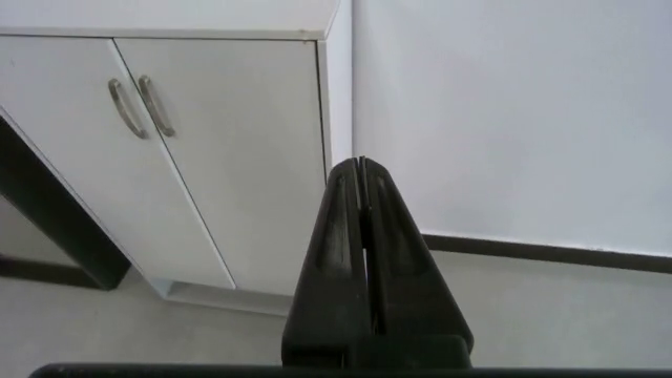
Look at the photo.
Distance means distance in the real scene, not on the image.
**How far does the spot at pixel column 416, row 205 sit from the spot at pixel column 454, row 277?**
Roughly 23.8 cm in a straight line.

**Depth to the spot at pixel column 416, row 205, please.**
I'd estimate 95.7 cm.

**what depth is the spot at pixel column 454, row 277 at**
It's about 97.5 cm away.

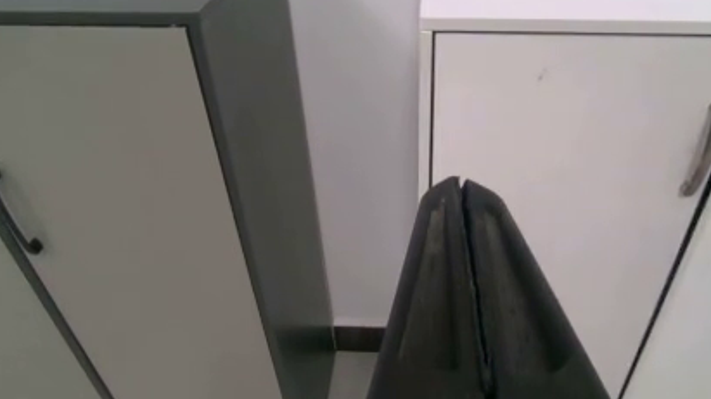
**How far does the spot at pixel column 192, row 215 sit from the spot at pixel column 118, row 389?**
Roughly 33.7 cm in a straight line.

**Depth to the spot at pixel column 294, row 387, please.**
I'd estimate 72.0 cm.

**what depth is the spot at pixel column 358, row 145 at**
It's about 75.8 cm away.

